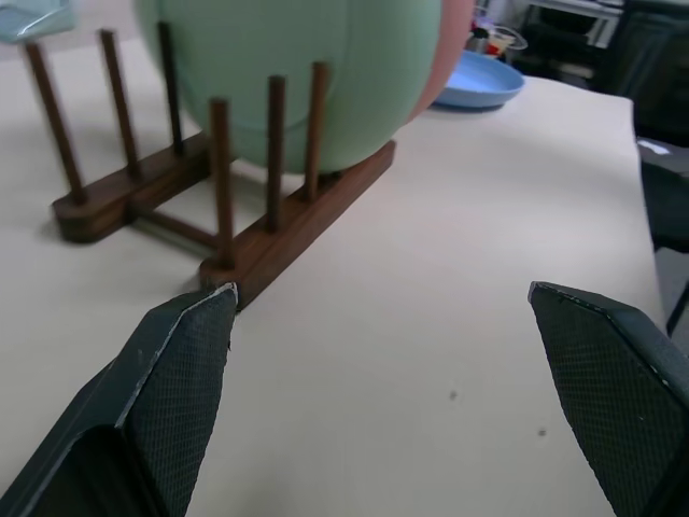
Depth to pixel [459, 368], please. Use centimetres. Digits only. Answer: 19.4
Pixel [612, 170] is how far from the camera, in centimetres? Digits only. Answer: 40.3
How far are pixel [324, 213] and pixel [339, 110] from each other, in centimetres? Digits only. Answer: 6.2
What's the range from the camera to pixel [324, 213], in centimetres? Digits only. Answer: 26.0
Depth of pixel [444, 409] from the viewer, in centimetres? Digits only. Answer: 17.6
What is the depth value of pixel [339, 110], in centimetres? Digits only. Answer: 22.6
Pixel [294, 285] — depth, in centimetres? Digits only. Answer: 22.5
